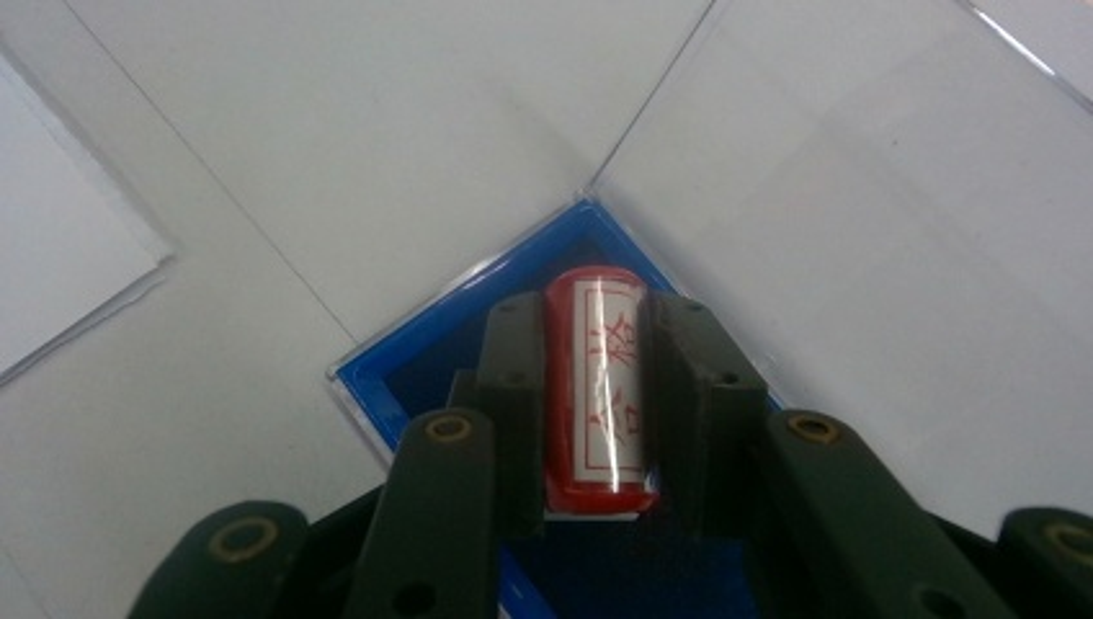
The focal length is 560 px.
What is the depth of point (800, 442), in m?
0.067
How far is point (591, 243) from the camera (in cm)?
15.3
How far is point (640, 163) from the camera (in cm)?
18.2
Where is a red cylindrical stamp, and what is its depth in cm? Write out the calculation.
Position in the image: (596, 470)
Edges: (598, 266), (602, 511)
Size in the image = √((602 - 598)² + (511 - 266)²) = 245 px
Actual size ≈ 3.9 cm
Distance from the camera = focal length · actual size / size in the image = 560 · 3.9 / 245 = 8.9 cm
